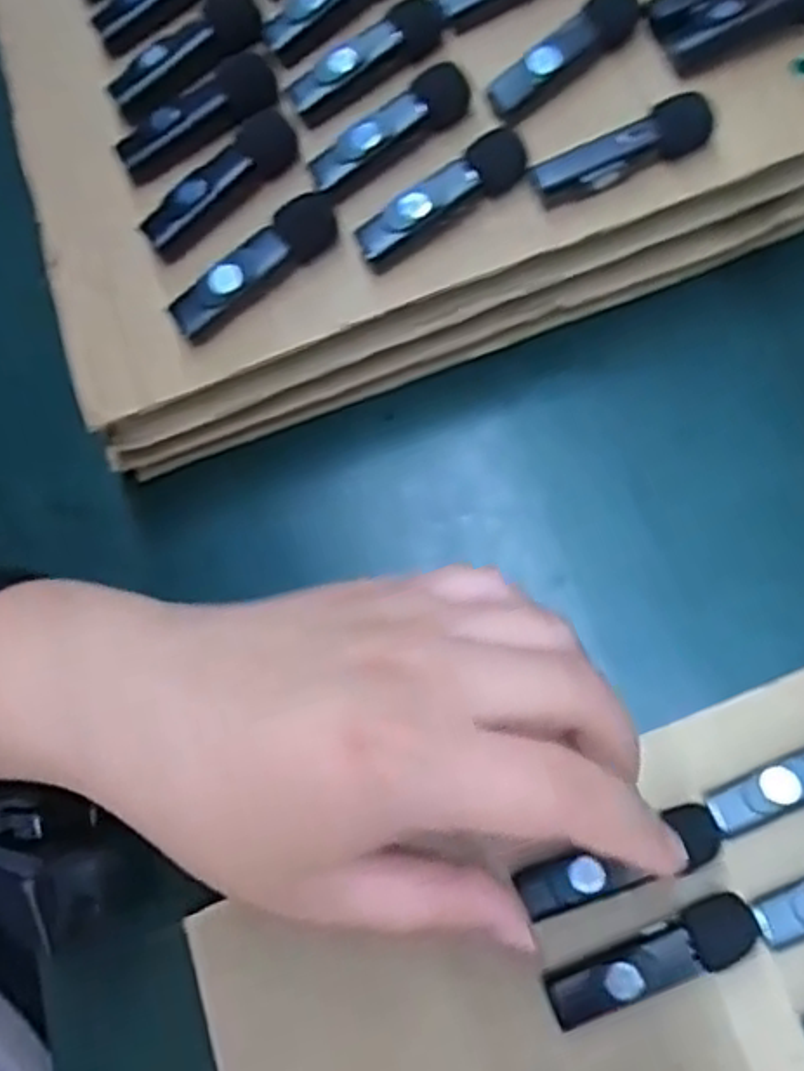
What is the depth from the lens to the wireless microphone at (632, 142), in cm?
32.7
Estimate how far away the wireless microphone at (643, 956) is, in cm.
28.9
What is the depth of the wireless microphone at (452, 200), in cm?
32.6
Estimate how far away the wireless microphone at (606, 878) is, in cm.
30.1
